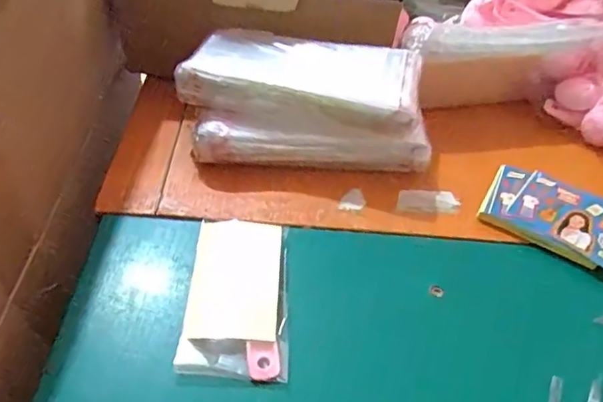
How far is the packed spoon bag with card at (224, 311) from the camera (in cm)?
36.7
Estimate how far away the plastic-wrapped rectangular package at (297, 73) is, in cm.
43.7
